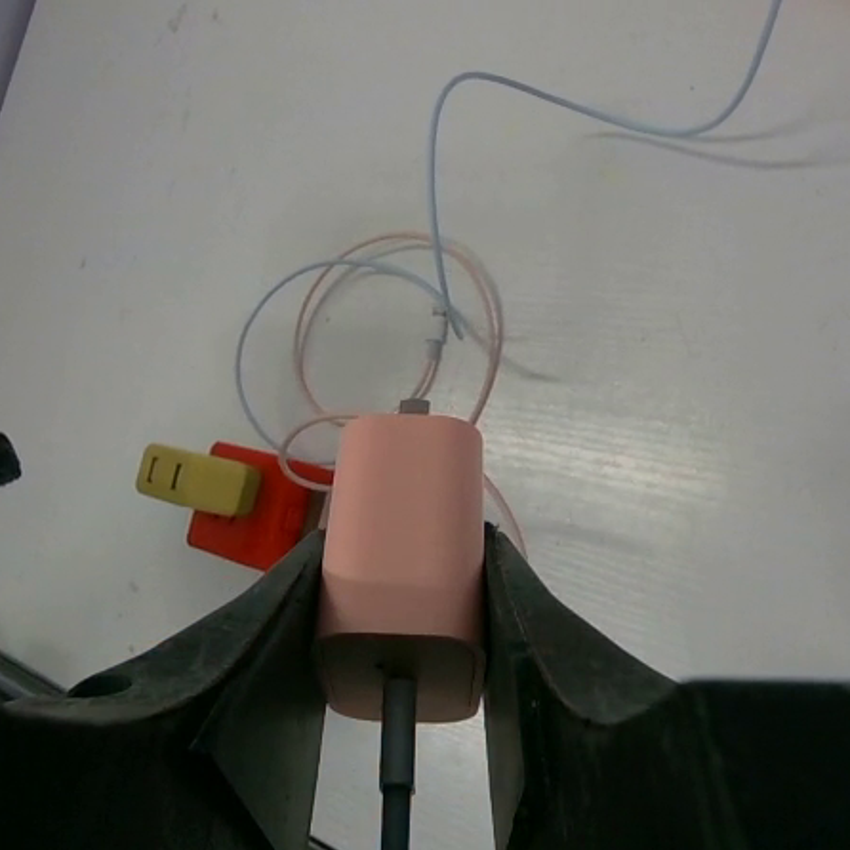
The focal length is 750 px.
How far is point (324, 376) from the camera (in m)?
0.451
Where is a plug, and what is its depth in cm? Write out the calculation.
Position in the image: (195, 481)
Endpoints: (139, 468), (256, 494)
Span in the image = sqrt((256 - 139)**2 + (494 - 468)**2) = 120 px
Real span ~ 5.7 cm
Depth = focal length * real span / span in the image = 750 * 5.7 / 120 = 35.6 cm
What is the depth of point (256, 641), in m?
0.087
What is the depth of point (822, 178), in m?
0.326
